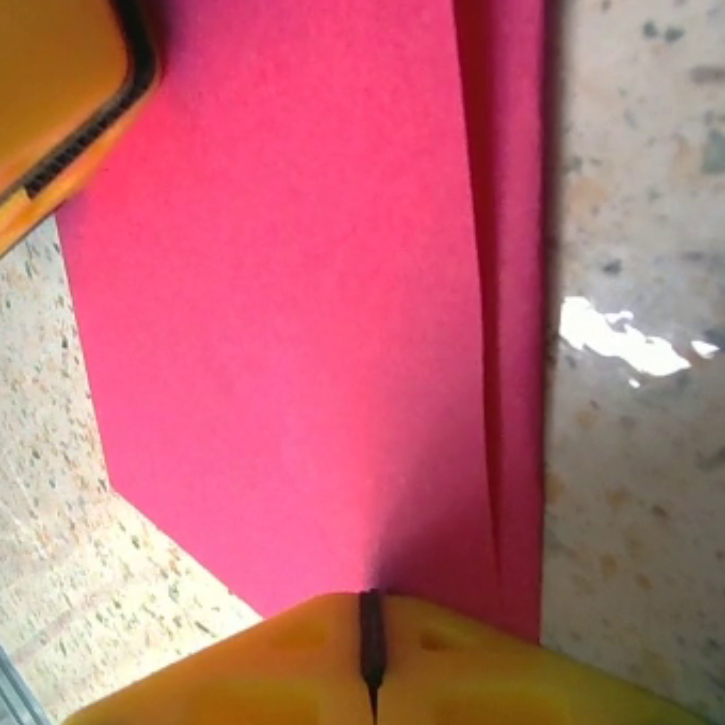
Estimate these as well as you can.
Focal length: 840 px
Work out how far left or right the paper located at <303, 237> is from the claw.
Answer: 8 mm left.
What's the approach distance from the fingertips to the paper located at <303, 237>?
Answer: About 8 mm, forward only.
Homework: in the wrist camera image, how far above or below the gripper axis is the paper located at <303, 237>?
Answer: 45 mm up.
